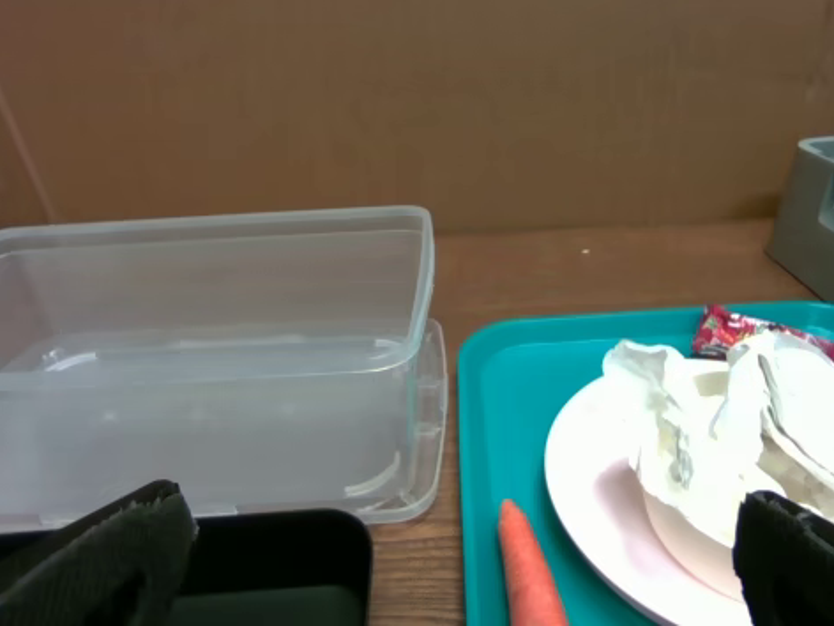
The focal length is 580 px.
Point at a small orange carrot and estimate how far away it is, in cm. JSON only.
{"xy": [530, 589], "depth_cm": 23.5}
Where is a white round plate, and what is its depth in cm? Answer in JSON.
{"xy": [591, 478], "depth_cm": 30.0}
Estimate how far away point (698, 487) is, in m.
0.221
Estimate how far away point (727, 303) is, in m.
0.466
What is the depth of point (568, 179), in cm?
58.5
